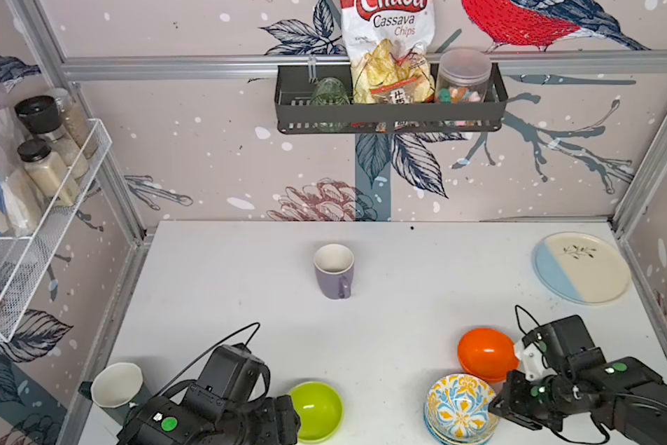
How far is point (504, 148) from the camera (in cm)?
115.6
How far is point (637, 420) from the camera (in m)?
0.557
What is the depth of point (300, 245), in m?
1.226
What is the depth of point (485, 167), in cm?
119.0
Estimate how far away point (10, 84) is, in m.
0.857
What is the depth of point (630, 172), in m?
1.192
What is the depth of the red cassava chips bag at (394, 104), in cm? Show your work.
Edge pixels: (355, 104), (433, 103)
Actual size ≈ 14.2 cm
Apparent size = sqrt((433 - 355)^2 + (104 - 103)^2) = 78 px
Focal length ≈ 510 px
Distance = focal length * actual size / apparent size = 510 * 14.2 / 78 = 92.8 cm
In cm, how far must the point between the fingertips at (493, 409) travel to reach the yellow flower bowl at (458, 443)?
8.1
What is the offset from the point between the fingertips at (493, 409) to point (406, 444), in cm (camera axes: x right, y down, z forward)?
-13.7, 7.7, 5.5
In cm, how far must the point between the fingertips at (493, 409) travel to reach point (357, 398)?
24.9
